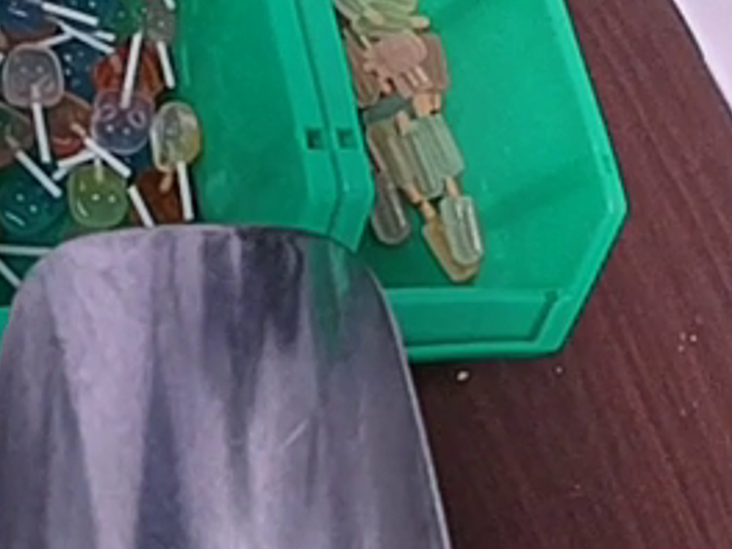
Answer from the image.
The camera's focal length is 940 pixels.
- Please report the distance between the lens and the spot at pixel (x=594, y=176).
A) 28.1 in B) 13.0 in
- B
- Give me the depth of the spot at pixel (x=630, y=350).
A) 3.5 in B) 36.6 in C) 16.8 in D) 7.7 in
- C
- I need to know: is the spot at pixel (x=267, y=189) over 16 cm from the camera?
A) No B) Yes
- B
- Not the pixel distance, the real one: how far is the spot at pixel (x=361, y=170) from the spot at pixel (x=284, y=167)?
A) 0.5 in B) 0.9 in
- B
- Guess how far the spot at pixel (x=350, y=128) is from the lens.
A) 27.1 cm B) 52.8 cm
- A
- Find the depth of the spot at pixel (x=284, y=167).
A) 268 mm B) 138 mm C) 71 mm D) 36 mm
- A
